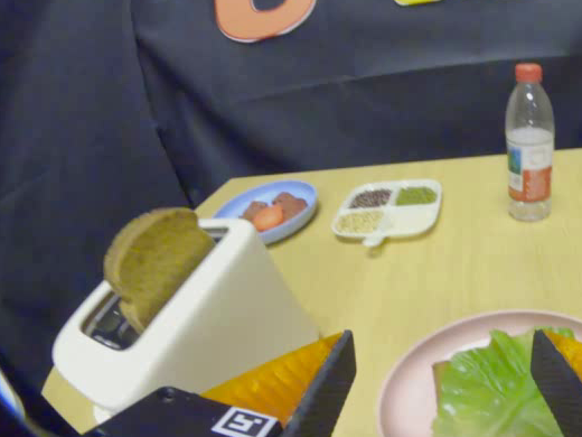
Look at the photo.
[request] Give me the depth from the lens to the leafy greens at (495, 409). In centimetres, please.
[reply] ~20.1 centimeters
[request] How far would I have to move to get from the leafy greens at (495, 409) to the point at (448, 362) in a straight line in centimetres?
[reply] ~6.8 centimeters
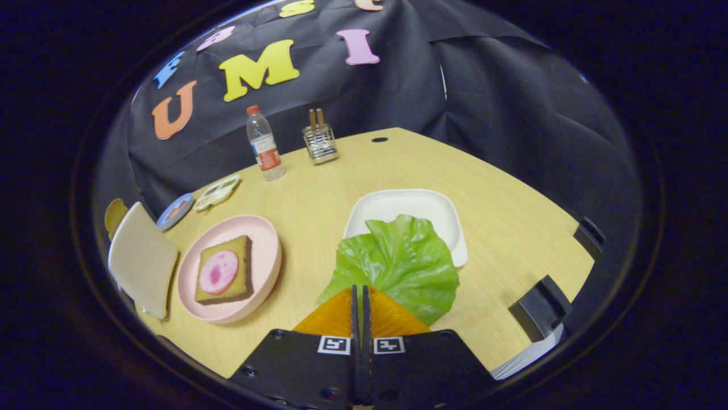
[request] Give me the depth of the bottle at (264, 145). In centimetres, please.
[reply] ~37.8 centimeters
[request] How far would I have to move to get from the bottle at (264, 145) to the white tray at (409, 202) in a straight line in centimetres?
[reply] ~38.0 centimeters
